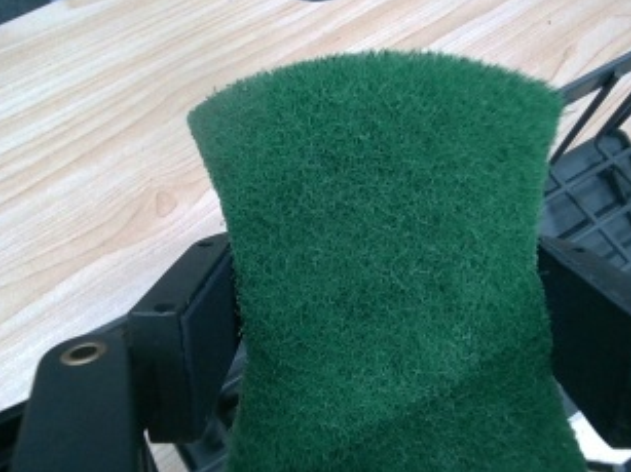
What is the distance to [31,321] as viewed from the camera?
21.5cm

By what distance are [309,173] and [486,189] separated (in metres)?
0.030

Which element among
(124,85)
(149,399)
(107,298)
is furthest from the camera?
(124,85)

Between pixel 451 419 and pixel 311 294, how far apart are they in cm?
3.1

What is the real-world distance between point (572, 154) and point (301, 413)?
0.177m

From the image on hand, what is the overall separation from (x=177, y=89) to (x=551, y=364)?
0.832ft

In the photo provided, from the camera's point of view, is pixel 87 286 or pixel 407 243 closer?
pixel 407 243

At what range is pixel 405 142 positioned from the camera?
0.243 feet

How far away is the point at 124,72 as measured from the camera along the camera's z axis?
27.7 cm

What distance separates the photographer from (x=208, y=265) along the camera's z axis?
0.083 m

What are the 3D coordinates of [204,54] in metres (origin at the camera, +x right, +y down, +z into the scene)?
(-0.068, -0.113, 0.281)

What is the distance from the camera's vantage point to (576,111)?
0.254 meters

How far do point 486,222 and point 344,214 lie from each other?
0.079 ft

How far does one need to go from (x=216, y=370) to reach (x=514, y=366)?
5.2 centimetres

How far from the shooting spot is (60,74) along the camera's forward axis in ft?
0.910

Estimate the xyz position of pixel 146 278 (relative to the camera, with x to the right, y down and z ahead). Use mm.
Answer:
(-82, 21, 222)

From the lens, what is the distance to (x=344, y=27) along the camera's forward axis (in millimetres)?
286

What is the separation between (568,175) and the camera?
0.614ft

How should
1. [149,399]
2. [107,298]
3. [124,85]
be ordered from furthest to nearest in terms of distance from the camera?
[124,85]
[107,298]
[149,399]

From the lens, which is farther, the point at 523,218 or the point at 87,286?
the point at 87,286

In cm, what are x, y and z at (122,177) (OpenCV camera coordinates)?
(-10.4, -3.1, 24.6)

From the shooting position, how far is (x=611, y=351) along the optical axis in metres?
0.067

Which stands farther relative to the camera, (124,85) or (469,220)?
(124,85)
